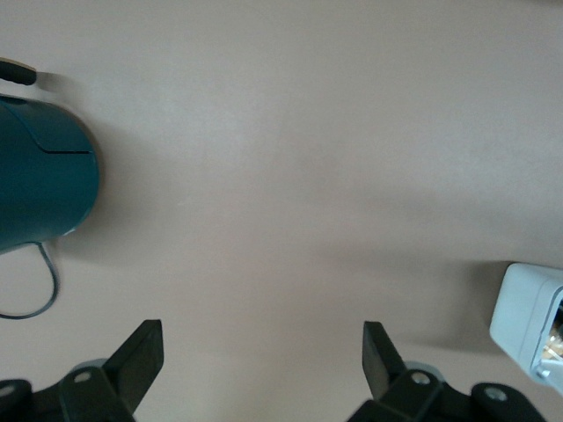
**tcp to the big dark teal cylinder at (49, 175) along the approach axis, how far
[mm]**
It's 298 mm.

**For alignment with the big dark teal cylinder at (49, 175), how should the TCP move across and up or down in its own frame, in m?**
You'd move 0.305 m to the left and 0.089 m up.

